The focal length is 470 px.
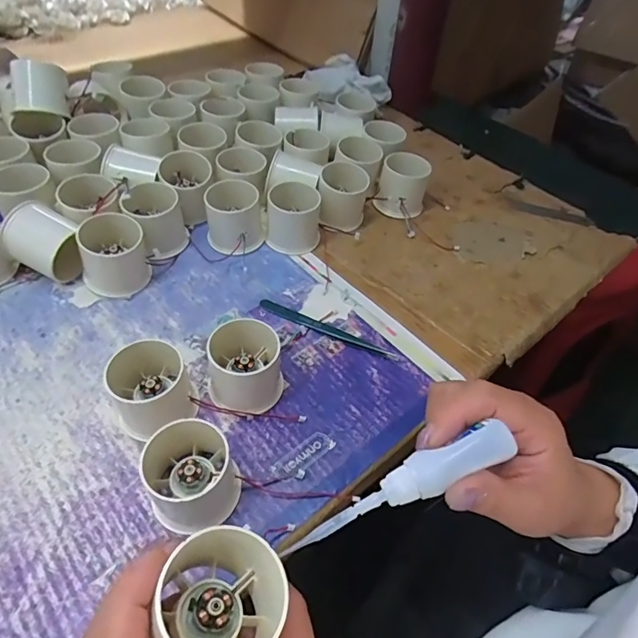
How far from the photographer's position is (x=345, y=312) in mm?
419

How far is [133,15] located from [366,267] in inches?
27.13

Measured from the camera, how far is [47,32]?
74.3 centimetres

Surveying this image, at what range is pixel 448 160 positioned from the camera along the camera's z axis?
0.600 metres

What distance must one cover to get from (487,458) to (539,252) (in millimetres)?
339

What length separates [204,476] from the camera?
0.295m

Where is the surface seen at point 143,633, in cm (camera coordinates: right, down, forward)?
(-6.3, 11.3, 16.7)

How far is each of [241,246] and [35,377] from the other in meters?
0.203

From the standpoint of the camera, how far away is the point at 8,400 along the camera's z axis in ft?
1.118

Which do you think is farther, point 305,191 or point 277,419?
point 305,191

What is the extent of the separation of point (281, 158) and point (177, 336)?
0.215 metres

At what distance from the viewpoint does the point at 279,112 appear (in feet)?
1.750

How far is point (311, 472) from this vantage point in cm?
32.1

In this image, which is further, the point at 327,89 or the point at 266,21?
the point at 266,21

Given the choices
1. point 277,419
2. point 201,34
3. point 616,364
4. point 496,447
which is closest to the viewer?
point 496,447

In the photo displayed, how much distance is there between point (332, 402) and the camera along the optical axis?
0.359 meters

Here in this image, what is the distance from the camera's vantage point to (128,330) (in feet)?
1.273

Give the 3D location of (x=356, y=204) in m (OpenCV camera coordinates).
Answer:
(0.038, -0.116, 0.476)

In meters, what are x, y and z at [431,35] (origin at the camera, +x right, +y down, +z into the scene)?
(0.169, -0.424, 0.697)

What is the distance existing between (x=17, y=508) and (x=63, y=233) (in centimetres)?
21.6

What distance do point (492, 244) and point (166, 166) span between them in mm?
350

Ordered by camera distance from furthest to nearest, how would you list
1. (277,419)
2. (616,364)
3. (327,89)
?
(616,364)
(327,89)
(277,419)

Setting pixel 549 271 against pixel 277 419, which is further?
pixel 549 271
